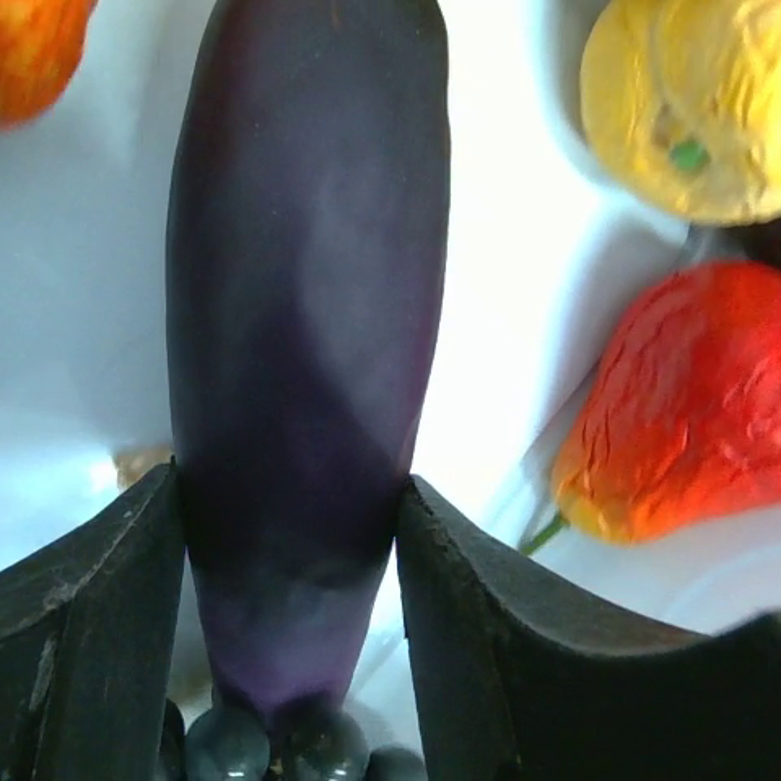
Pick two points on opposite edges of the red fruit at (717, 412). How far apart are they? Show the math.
Physical span ~ 5.6 cm
Opposite edges: (680, 272), (744, 512)
Span in pixels = sqrt((744 - 680)**2 + (512 - 272)**2) = 248 px
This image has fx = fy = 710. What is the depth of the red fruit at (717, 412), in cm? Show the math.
Distance from the camera = focal length * physical span / span in pixels = 710 * 5.6 / 248 = 16.0 cm
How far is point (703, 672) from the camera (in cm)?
3.9
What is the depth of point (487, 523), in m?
0.198
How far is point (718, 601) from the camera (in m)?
0.176
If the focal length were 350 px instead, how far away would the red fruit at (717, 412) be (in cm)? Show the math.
Distance from the camera = focal length * physical span / span in pixels = 350 * 5.6 / 248 = 7.9 cm
